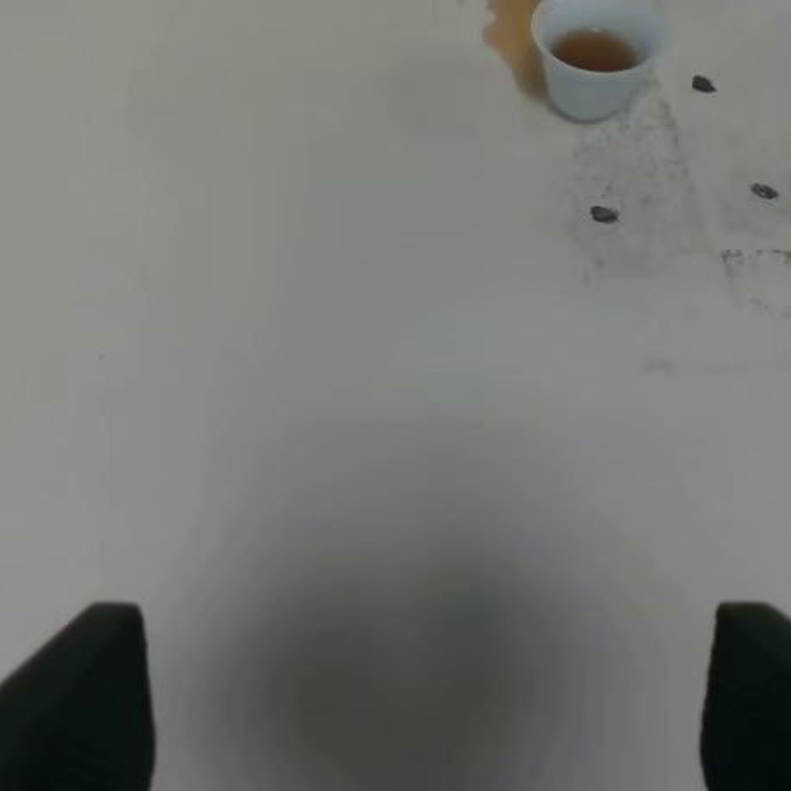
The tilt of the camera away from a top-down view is 33°.
